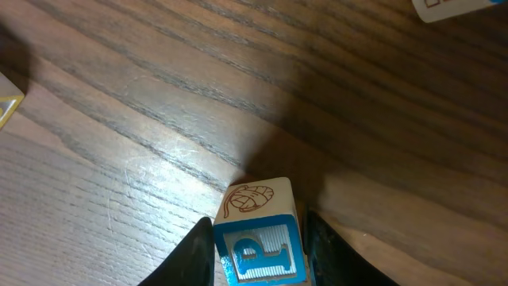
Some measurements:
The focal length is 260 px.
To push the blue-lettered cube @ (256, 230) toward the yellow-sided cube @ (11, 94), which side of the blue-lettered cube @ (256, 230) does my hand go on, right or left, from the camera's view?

right

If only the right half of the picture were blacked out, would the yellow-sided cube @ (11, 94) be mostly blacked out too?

no

